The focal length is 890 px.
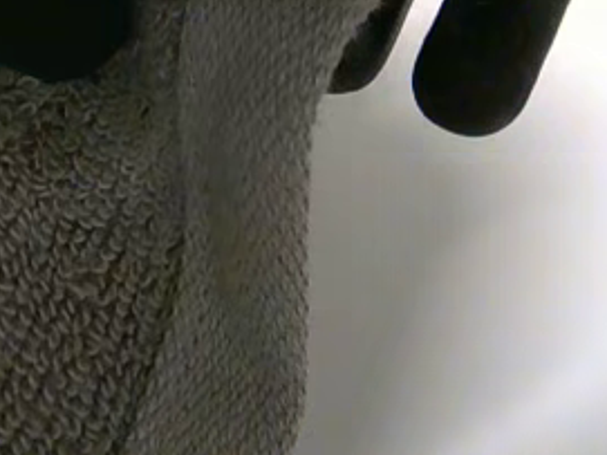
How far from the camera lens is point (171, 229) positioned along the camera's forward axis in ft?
0.332

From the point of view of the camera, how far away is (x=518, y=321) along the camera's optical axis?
0.541 feet

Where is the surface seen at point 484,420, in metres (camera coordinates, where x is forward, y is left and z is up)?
(0.150, -0.028, -0.030)

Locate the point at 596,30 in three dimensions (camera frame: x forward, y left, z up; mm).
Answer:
(236, -76, 52)

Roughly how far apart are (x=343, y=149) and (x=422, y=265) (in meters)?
0.027

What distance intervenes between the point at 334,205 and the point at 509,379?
0.041m

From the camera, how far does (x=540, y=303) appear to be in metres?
0.169

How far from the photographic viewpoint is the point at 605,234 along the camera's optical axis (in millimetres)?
187

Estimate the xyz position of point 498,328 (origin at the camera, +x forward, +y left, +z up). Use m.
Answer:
(0.162, -0.033, -0.017)

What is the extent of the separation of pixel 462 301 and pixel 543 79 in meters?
0.075

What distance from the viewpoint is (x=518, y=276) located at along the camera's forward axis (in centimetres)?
17.1

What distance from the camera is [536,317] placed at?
0.167 m

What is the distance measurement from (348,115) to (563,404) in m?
0.065

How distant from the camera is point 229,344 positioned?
0.101 m

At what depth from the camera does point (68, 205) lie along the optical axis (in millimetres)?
101

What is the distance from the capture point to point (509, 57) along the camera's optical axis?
113 millimetres
